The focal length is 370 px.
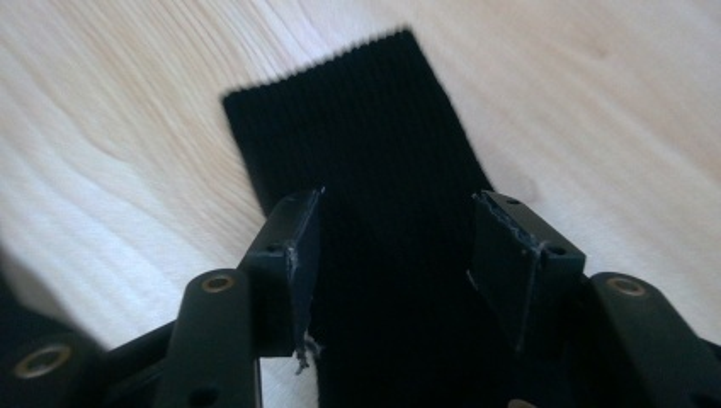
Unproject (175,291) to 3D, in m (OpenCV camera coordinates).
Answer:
(-0.056, 0.027, 0.113)

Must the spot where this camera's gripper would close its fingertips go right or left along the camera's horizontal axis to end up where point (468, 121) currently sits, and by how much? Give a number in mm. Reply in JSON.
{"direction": "right", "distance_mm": 28}

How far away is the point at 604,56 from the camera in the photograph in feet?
0.441

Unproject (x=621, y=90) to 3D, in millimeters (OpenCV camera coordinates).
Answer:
(94, -41, 132)

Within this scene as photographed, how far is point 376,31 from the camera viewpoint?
0.434 feet

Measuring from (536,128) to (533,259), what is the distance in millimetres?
74

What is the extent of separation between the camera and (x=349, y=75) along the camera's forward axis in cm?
11.1

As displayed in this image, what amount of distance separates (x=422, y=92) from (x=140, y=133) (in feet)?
0.305

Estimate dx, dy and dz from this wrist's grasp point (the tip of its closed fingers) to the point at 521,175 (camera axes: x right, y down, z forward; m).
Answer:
(0.046, -0.016, 0.012)

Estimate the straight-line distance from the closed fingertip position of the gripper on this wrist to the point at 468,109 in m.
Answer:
0.051

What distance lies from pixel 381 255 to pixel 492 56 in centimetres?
8.7

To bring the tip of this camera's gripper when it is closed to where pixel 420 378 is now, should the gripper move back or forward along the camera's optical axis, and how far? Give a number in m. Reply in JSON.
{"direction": "back", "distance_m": 0.021}

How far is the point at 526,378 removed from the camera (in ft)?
0.302

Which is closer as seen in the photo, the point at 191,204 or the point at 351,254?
the point at 351,254

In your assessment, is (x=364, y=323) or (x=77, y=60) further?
(x=77, y=60)

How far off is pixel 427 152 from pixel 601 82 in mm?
79

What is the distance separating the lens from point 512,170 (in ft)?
0.409

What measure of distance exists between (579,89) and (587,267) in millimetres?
63

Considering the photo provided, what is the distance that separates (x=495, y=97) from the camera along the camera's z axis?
5.11 inches

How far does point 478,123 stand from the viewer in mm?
128

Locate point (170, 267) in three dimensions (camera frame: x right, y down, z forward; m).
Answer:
(-0.059, 0.020, 0.114)

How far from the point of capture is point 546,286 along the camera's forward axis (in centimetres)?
7.0

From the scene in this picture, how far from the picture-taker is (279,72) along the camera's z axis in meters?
0.128

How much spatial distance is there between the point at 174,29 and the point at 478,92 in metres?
0.110

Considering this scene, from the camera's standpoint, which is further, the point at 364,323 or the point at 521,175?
the point at 521,175
